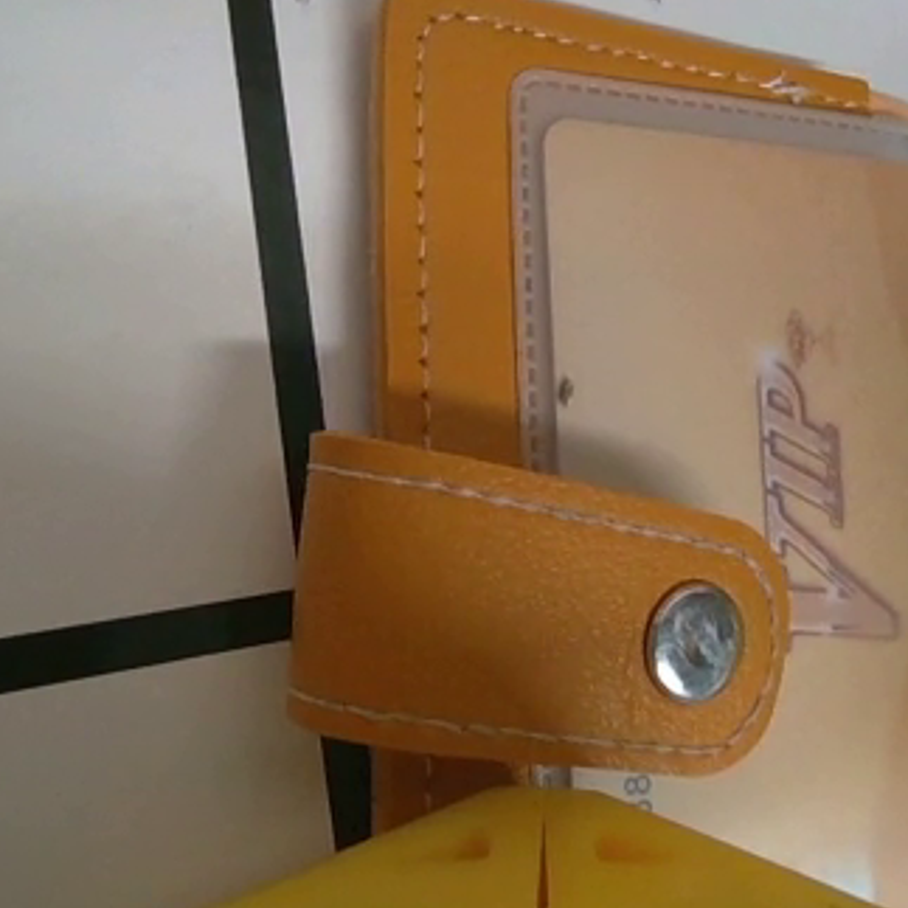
**how far ahead along the gripper direction is the card holder at pixel column 454, row 209
Tell me briefly.**
About 28 mm along the axis.

**lateral/vertical alignment correction for the card holder at pixel column 454, row 209
Answer in a sentence.**
I'd say 8 mm left and 47 mm up.

